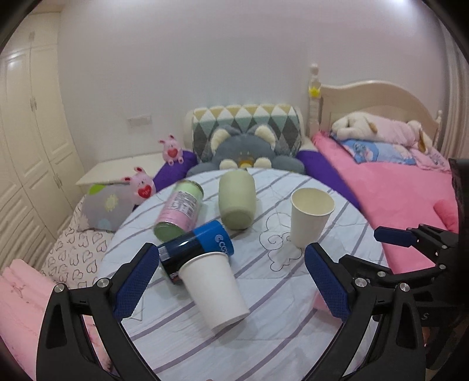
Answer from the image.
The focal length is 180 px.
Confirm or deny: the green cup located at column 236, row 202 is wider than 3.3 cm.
yes
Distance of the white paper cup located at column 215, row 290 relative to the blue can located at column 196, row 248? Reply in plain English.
They're about 6.8 cm apart.
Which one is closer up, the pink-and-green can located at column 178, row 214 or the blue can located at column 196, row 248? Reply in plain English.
It looks like the blue can is nearer.
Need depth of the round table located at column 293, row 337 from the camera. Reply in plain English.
16.0 cm, roughly.
